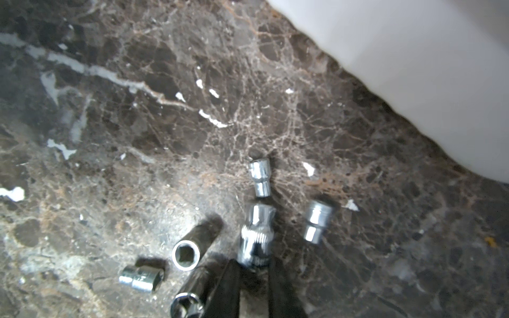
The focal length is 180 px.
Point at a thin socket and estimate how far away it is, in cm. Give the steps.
Position in the image: (320, 210)
Opposite edges: (307, 240), (323, 202)
Size in pixels = √((323 - 307)² + (240 - 202)²) = 41 px
True size ≈ 2.1 cm
Distance = focal length × true size / size in pixels = 180 × 2.1 / 41 = 9.2 cm
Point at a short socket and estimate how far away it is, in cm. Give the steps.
Position in the image: (260, 166)
Opposite edges: (258, 159), (264, 197)
Size in pixels = √((264 - 258)² + (197 - 159)²) = 38 px
True size ≈ 1.9 cm
Distance = focal length × true size / size in pixels = 180 × 1.9 / 38 = 9.0 cm
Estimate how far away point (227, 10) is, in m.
0.099
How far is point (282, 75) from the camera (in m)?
0.096
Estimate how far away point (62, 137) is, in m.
0.105
